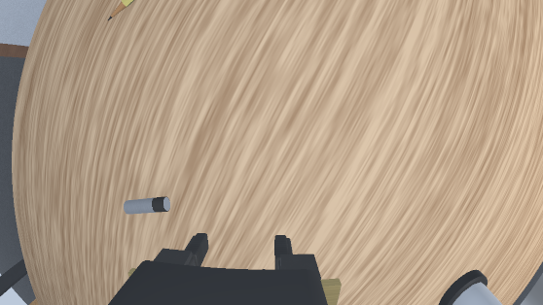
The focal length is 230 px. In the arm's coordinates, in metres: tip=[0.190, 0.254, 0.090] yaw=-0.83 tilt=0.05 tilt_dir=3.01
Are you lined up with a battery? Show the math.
Battery: pixel (147, 205)
Going straight down, the gripper lands at: (250, 209)
Error right in the picture ≈ -0.097 m
Error up in the picture ≈ 0.003 m
Picture right, in the arm's axes = (cos(yaw), sin(yaw)) = (cos(-0.83), sin(-0.83)) = (0.675, -0.738)
Picture up, in the arm's axes = (-sin(yaw), cos(yaw)) = (0.738, 0.675)
Move = error right × picture right + error up × picture up = -0.097 × (0.675, -0.738) + 0.003 × (0.738, 0.675) = (-0.063, 0.074) m
Goal = tip + move = (0.190, 0.254) + (-0.063, 0.074) = (0.127, 0.328) m
Length of the move = √((-0.063)² + 0.074²) = 0.097 m
Lined up (within 0.02 m)? 0.097 ≥ 0.02, so no
